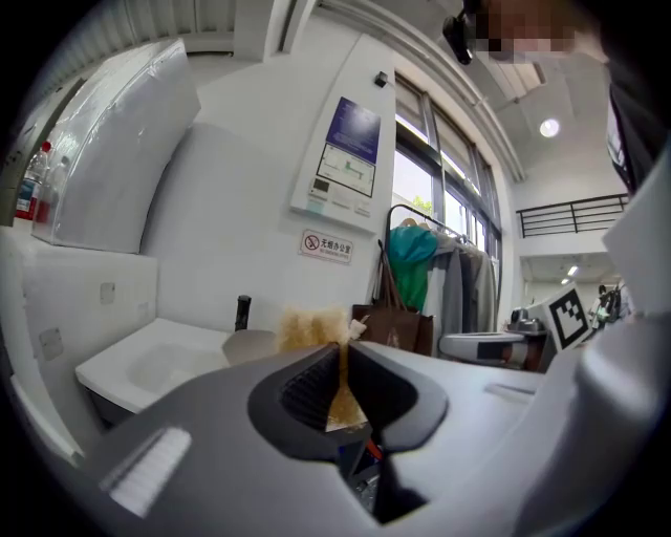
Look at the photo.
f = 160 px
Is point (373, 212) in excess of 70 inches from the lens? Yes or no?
no
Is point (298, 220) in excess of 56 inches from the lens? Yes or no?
no
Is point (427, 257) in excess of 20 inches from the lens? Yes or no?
yes
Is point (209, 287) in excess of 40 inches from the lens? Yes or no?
no
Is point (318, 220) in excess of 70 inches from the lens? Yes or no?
no
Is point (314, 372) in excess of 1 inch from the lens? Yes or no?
yes
